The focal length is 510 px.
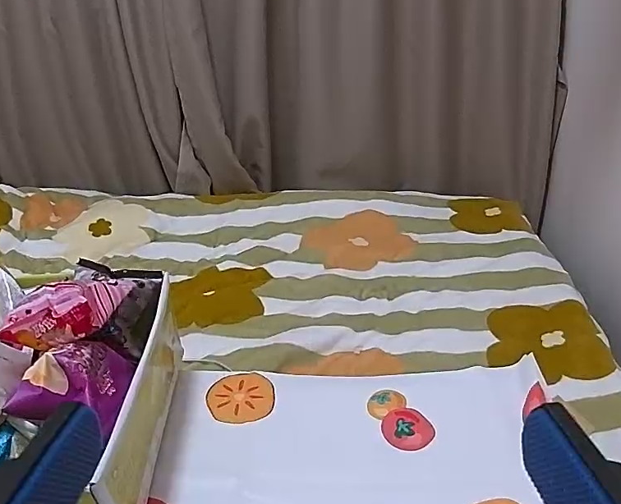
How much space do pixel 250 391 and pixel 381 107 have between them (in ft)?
3.765

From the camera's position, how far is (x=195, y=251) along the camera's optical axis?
122.7cm

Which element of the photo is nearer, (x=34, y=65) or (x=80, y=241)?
(x=80, y=241)

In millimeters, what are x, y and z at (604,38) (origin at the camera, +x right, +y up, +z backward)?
(756, 556, -1055)

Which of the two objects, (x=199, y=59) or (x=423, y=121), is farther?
(x=423, y=121)

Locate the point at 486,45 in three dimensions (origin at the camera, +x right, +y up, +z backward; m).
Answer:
(0.532, 0.627, -1.371)

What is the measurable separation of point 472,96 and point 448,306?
2.563 feet

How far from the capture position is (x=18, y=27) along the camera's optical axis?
4.418ft

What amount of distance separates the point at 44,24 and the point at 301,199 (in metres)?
1.022

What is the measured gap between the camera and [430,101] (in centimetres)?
147.0

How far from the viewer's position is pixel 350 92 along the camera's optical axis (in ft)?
4.785

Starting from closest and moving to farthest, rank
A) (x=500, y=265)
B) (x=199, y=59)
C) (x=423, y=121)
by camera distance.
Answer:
(x=500, y=265) → (x=199, y=59) → (x=423, y=121)

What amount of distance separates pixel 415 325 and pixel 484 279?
23.7 centimetres

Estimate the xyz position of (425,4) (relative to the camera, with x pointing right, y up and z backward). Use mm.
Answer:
(337, 729, -1330)

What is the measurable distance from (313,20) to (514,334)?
1014 mm

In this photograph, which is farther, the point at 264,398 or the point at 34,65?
the point at 34,65

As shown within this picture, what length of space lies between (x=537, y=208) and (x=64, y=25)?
1643 millimetres

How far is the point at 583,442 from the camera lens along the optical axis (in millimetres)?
90

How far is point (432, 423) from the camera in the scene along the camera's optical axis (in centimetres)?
52.5

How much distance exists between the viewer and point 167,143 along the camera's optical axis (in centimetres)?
150.8

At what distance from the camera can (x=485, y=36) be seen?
1354 millimetres

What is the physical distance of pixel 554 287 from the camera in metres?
1.032

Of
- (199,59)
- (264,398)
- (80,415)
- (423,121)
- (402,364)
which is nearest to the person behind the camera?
(80,415)
